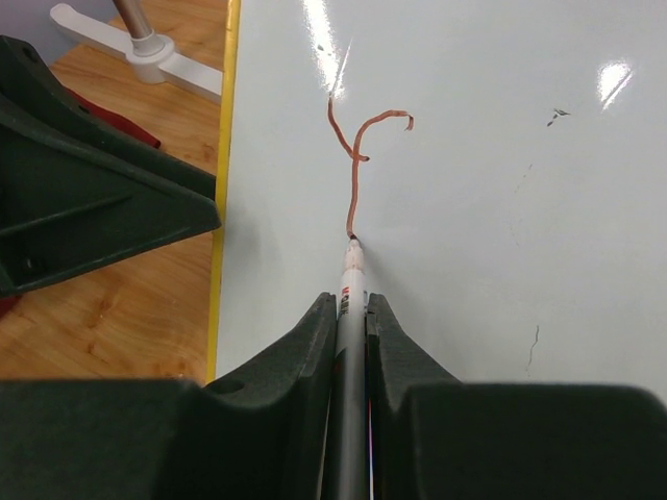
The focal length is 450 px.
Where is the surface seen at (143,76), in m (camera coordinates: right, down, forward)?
(-0.217, -0.199, 0.531)

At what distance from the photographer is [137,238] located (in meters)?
0.190

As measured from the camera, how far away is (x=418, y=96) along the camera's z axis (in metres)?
0.165

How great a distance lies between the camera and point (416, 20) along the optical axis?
158 mm

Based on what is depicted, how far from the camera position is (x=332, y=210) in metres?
0.193

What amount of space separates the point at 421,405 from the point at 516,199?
5.76 inches

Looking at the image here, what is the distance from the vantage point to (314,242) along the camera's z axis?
0.201 meters

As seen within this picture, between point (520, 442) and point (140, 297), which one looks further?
point (140, 297)

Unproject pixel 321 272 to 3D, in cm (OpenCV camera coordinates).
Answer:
(-0.5, 1.0, 20.5)

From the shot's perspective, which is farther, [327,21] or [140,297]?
[140,297]

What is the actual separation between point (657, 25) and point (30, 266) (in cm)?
23.6

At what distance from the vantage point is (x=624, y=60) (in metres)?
0.136

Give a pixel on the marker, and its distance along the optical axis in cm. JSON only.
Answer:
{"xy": [351, 286], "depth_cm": 15.1}

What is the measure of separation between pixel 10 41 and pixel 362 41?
157mm

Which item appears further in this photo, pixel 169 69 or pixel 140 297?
pixel 169 69

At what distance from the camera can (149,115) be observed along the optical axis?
1.663 feet

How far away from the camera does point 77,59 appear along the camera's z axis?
0.582m

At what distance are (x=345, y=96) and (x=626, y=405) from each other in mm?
162
